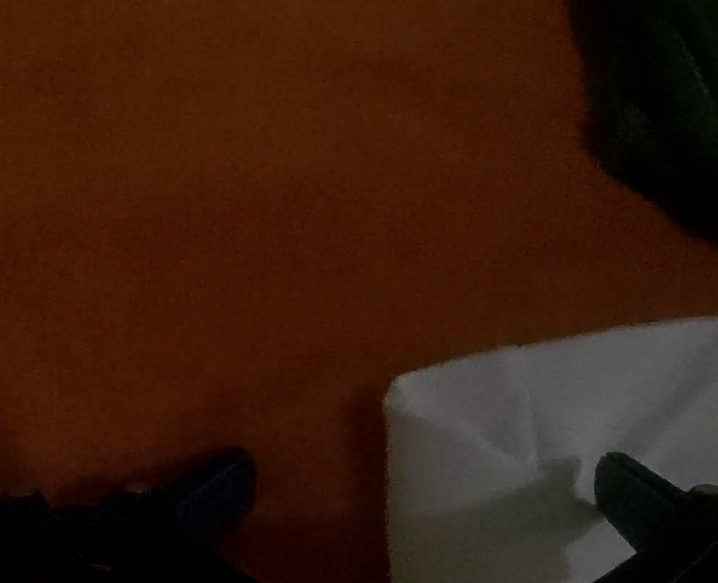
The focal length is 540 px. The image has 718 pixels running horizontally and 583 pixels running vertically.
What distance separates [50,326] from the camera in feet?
0.473

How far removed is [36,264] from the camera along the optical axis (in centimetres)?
15.0

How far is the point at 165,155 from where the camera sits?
0.586ft

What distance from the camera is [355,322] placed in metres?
0.167

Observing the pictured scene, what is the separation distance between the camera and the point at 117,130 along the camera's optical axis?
7.01 inches

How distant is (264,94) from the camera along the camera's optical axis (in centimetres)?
20.1

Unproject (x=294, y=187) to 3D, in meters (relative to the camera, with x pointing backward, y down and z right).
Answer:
(-0.186, -0.036, -0.023)

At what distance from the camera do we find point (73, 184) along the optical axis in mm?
165

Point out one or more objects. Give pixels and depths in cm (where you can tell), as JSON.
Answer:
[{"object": "orange bed cover", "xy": [182, 156], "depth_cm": 18.1}, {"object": "white sweater", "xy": [686, 429]}]

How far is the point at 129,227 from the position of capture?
16.4 cm

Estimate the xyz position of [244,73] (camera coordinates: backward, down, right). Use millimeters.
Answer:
(-202, -87, -48)

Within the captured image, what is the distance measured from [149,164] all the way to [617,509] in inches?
7.05
